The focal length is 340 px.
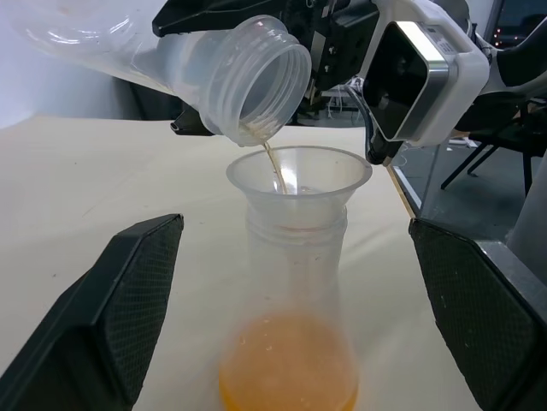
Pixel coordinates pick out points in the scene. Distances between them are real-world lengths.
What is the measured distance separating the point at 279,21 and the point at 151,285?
0.364 ft

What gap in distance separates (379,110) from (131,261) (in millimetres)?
134

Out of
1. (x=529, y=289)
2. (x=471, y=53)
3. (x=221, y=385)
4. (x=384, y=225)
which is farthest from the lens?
(x=384, y=225)

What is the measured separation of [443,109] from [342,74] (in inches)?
2.12

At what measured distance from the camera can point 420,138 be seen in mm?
145

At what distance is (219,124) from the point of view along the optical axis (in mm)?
139

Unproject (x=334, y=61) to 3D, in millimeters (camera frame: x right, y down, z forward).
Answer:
(28, -67, 155)

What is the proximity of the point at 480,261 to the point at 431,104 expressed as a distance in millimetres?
86

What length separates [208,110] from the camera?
0.135m

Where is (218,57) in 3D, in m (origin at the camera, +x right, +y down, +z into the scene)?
(-0.020, -0.055, 0.124)

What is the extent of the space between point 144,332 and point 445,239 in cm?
7.3

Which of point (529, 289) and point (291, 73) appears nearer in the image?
point (529, 289)

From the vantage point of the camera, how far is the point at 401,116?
0.469 feet

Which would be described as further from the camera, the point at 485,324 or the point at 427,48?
the point at 427,48

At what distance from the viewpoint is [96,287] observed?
6.1 centimetres

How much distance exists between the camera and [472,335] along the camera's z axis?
7.1cm

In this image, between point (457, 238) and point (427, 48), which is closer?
point (457, 238)

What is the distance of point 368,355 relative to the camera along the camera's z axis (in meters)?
0.210

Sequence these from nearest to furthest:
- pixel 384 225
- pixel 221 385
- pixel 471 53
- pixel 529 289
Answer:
1. pixel 529 289
2. pixel 471 53
3. pixel 221 385
4. pixel 384 225

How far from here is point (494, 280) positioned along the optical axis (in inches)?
2.55

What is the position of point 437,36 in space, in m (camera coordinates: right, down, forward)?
(0.065, -0.068, 0.132)

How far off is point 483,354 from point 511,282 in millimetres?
17

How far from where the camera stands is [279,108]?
0.510 ft
